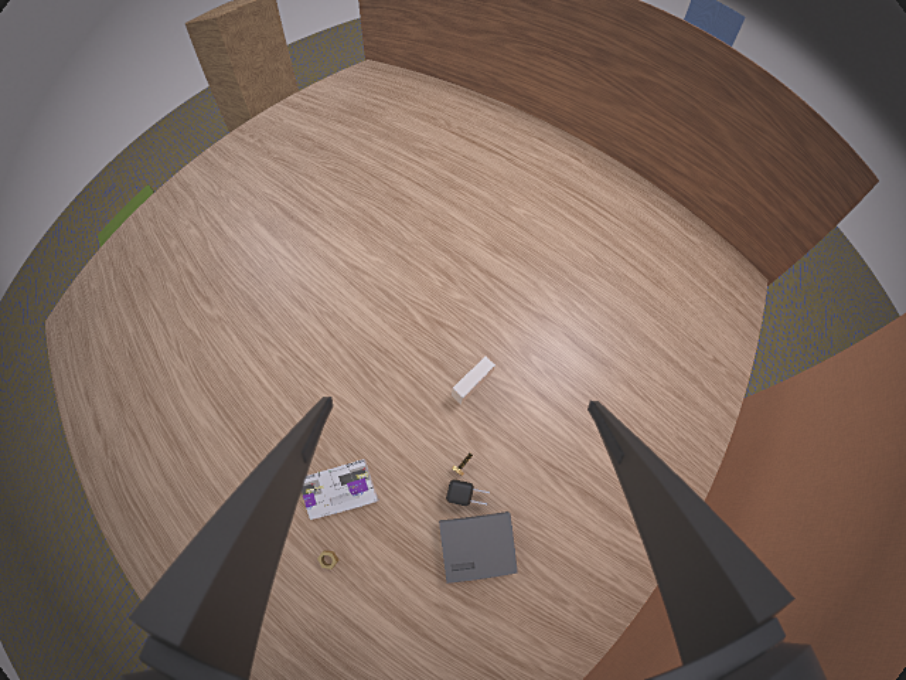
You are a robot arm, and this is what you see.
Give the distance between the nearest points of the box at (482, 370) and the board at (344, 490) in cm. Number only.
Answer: 12
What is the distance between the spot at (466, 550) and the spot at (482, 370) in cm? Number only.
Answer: 19
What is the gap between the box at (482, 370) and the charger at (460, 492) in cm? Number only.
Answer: 8
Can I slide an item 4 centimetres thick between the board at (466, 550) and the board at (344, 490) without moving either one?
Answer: yes
